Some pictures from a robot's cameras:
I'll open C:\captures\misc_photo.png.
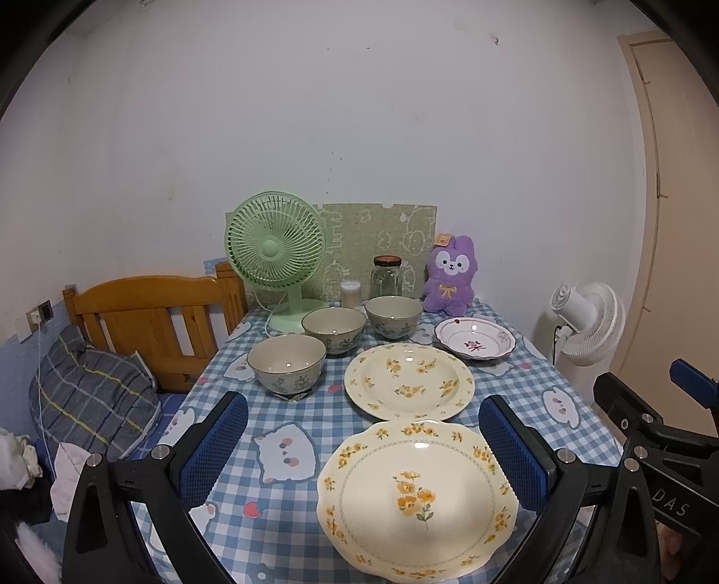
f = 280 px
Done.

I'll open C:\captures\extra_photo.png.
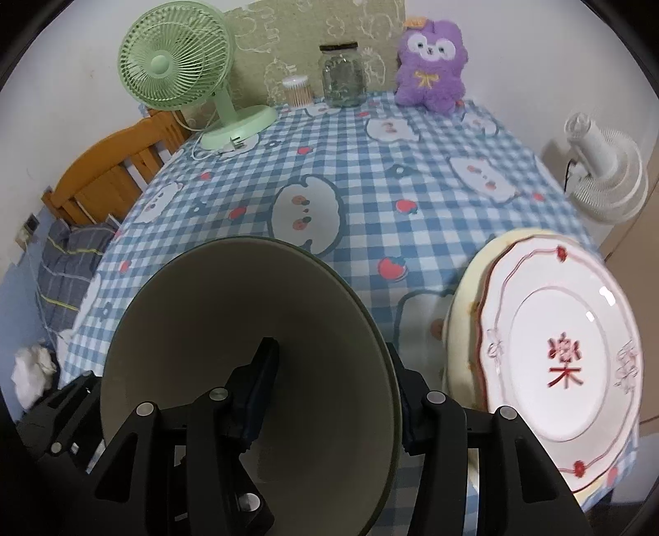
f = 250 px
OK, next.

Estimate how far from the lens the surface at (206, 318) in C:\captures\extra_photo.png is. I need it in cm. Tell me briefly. Approximately 11.4 centimetres.
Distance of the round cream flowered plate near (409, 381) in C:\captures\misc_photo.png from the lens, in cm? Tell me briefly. 45.7 centimetres, roughly.
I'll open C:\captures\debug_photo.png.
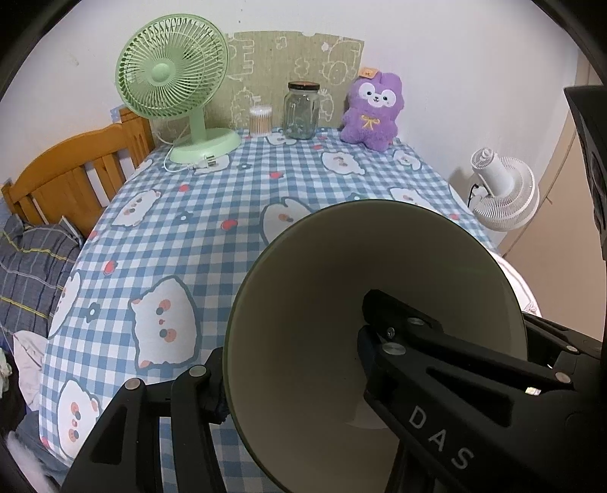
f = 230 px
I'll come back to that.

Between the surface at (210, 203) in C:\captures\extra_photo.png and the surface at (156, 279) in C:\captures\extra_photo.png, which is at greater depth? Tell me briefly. The surface at (210, 203) in C:\captures\extra_photo.png, by depth.
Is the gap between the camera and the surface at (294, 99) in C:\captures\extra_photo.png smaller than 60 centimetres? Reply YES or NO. YES.
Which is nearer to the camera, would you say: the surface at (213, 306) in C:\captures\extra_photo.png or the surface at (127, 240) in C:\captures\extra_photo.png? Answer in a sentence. That would be the surface at (213, 306) in C:\captures\extra_photo.png.
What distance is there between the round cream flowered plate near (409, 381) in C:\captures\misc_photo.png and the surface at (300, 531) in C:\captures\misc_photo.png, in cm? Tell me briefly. Just about 30.0 centimetres.
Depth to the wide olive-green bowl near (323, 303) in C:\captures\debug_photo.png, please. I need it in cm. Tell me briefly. About 11.2 centimetres from the camera.
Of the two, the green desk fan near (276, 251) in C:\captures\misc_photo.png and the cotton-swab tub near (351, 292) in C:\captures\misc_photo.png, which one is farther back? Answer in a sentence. The cotton-swab tub, it's more distant.
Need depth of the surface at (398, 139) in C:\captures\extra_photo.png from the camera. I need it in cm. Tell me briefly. 31.7 centimetres.
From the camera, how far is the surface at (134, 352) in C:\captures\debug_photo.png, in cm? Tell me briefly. Depth: 17.7 centimetres.
